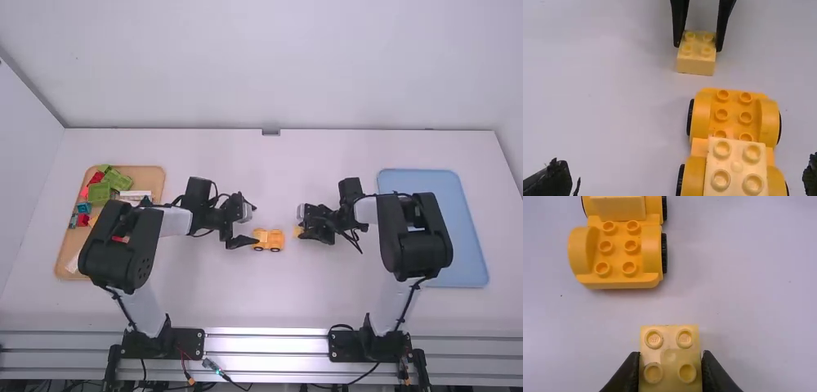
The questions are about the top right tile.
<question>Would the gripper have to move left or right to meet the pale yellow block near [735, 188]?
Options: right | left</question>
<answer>right</answer>
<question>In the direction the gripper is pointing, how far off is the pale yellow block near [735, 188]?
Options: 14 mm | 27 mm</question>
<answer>14 mm</answer>
